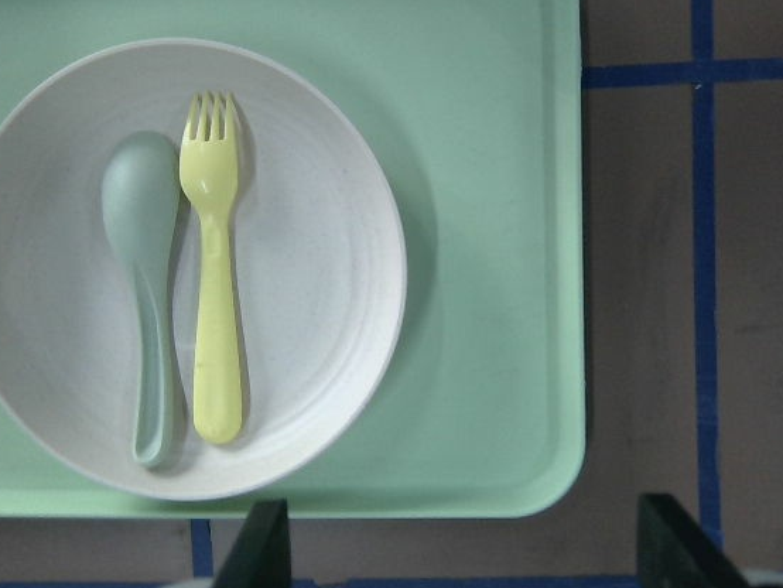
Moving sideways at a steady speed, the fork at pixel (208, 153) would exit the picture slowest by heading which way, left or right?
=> right
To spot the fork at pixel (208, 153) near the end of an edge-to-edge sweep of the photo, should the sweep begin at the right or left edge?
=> right
